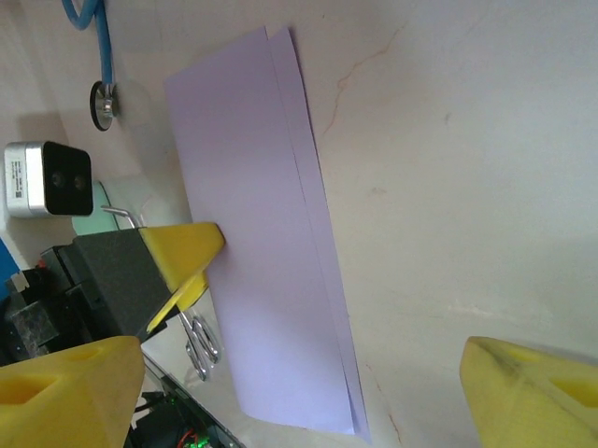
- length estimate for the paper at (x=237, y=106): 20.2 cm.
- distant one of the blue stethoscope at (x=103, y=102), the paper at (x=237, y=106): The blue stethoscope.
